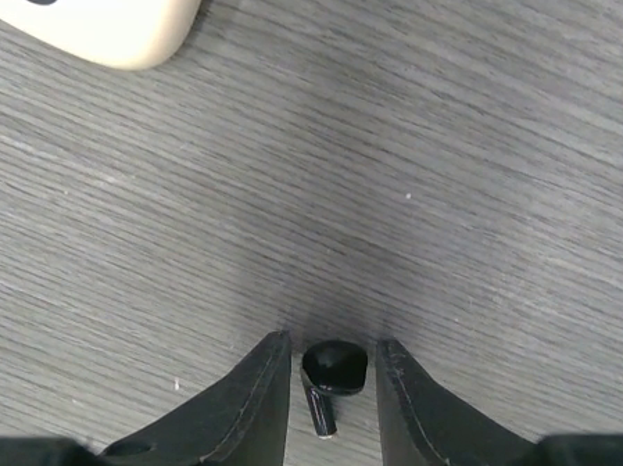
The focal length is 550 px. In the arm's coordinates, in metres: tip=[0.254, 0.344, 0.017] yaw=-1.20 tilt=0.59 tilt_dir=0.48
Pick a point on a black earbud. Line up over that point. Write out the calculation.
Black earbud: at (333, 365)
Spot straight below the gripper: (330, 350)
Offset right in the picture: about 0.001 m
Offset up in the picture: about -0.004 m
Picture right, in the arm's axes = (cos(yaw), sin(yaw)) = (cos(-1.20), sin(-1.20)) = (0.362, -0.932)
Picture up, in the arm's axes = (-sin(yaw), cos(yaw)) = (0.932, 0.362)
Move = offset right * picture right + offset up * picture up = 0.001 * (0.362, -0.932) + (-0.004) * (0.932, 0.362) = (-0.003, -0.002) m
New position = tip + move = (0.254, 0.344) + (-0.003, -0.002) = (0.251, 0.342) m
Length of the move = sqrt((-0.003)^2 + (-0.002)^2) = 0.004 m
Lined up before the move (within 0.02 m)? 0.004 < 0.02, so yes
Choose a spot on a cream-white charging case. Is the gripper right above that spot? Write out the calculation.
Cream-white charging case: at (118, 9)
Spot straight below the gripper: (330, 350)
Offset right in the picture: about -0.040 m
Offset up in the picture: about 0.081 m
Picture right, in the arm's axes = (cos(yaw), sin(yaw)) = (cos(-1.20), sin(-1.20)) = (0.362, -0.932)
Picture up, in the arm's axes = (-sin(yaw), cos(yaw)) = (0.932, 0.362)
Move = offset right * picture right + offset up * picture up = -0.040 * (0.362, -0.932) + 0.081 * (0.932, 0.362) = (0.061, 0.067) m
New position = tip + move = (0.254, 0.344) + (0.061, 0.067) = (0.315, 0.411) m
Length of the move = sqrt(0.061^2 + 0.067^2) = 0.091 m
Lined up (within 0.02 m)? 0.091 >= 0.02, so no
